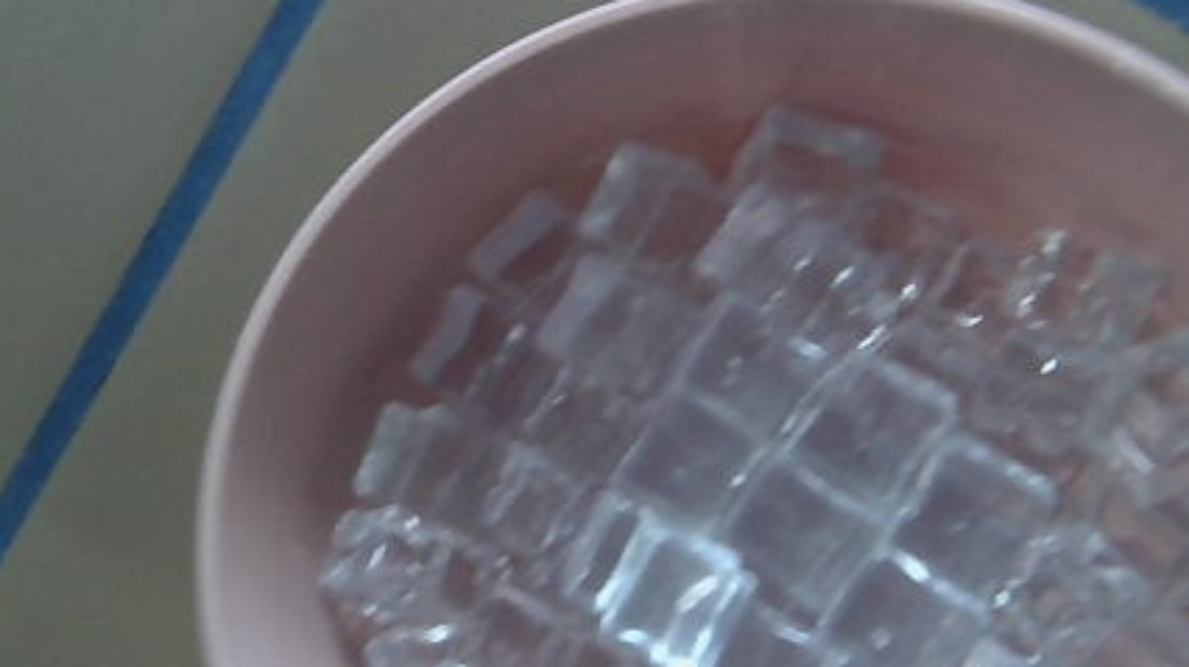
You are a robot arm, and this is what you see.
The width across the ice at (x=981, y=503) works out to 0.8 inches.
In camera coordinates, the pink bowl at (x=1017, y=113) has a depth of 8.9 inches.
